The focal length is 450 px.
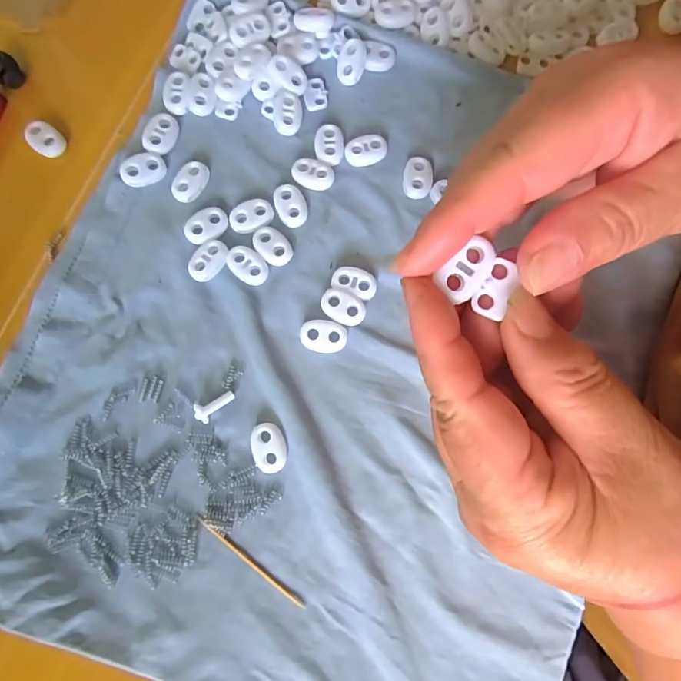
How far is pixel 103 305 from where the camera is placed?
8.78 inches

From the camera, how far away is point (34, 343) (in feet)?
0.71

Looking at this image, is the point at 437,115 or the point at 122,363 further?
the point at 437,115

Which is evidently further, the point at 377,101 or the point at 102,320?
the point at 377,101

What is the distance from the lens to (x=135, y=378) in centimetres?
21.6

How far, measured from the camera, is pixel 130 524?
0.665ft

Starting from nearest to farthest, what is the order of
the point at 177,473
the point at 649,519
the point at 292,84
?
the point at 649,519
the point at 177,473
the point at 292,84

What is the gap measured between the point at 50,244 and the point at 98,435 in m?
0.10

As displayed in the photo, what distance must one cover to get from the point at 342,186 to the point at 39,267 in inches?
6.27

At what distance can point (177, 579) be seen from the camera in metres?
0.20

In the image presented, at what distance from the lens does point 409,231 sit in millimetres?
232

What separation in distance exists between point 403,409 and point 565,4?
0.24m

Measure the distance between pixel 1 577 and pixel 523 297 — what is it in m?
0.24

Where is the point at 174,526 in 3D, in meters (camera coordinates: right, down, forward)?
(-0.075, 0.083, 0.203)

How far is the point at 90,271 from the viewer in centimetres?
22.5

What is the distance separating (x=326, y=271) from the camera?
0.745 ft

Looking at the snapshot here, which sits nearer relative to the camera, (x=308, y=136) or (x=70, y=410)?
(x=70, y=410)

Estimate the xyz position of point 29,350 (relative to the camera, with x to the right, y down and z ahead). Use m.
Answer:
(-0.150, 0.005, 0.218)

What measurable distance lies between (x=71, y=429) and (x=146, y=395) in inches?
1.53

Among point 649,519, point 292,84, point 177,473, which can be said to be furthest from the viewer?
point 292,84

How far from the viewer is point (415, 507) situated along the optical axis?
0.21 metres

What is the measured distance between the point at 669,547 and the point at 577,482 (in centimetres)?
2.7

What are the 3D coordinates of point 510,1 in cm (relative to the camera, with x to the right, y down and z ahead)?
(9.2, -18.3, 24.5)
